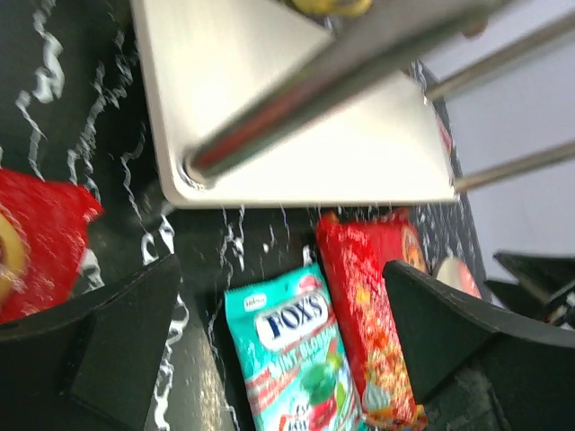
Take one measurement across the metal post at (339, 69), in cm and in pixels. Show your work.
Real size ~ 2.2 cm
Edges: (326, 47), (354, 95)
Size in pixels = sqrt((354 - 326)**2 + (95 - 47)**2) = 56 px
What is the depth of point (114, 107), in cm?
25.9
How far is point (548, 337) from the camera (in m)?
0.065
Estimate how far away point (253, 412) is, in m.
0.256
